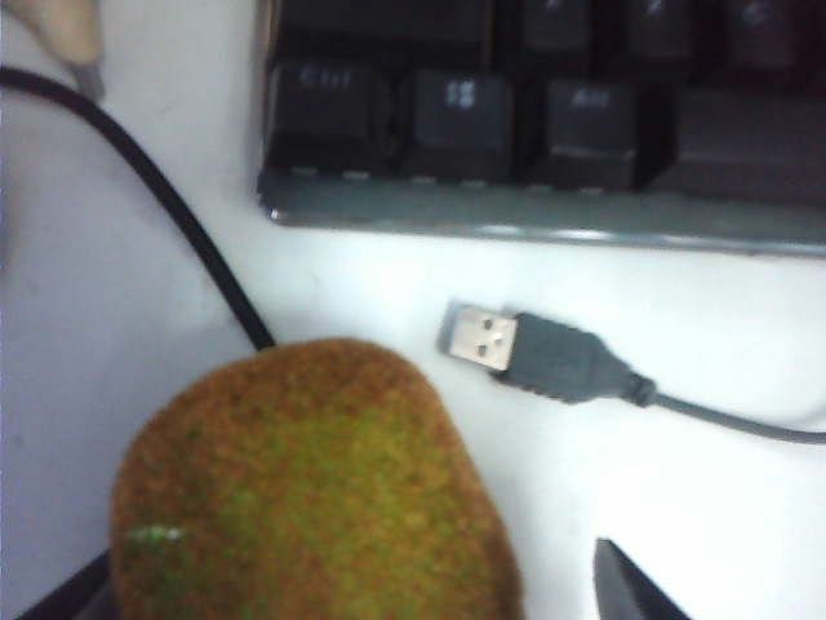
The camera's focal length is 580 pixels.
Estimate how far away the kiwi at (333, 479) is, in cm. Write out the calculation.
True size: about 5.1 cm
Opposite edges: (116, 479), (479, 479)
Size in pixels = 479 - 116 = 363 px
Depth = focal length * true size / size in pixels = 580 * 5.1 / 363 = 8.1 cm
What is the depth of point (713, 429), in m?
0.132
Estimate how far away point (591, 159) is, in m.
0.103
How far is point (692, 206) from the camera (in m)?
0.120
